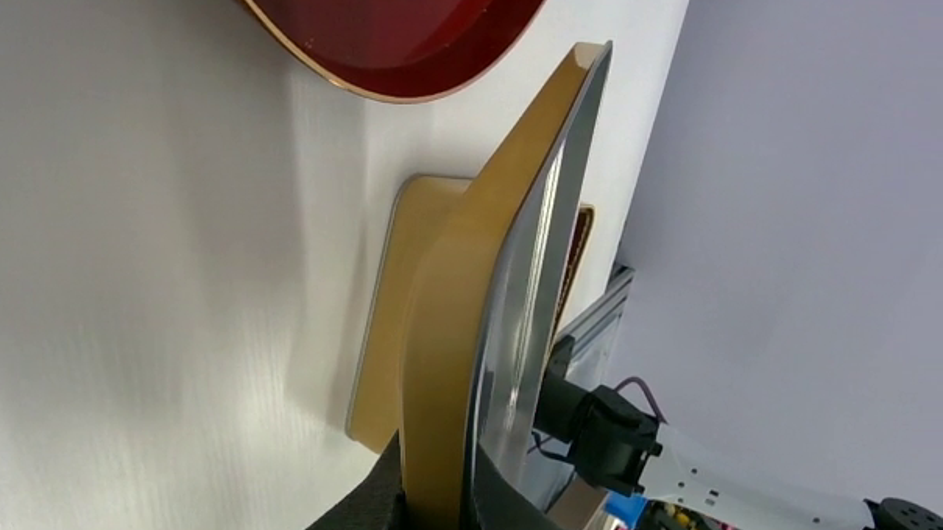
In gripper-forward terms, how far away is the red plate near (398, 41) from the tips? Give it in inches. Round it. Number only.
9
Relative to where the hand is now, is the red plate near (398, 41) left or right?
left
